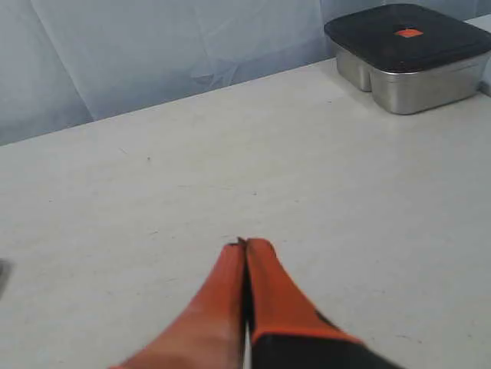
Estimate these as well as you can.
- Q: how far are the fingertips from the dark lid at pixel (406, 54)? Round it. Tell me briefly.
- 42 cm from the fingertips.
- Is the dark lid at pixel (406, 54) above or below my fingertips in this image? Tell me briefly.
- In the image, the dark lid at pixel (406, 54) is above the fingertips.
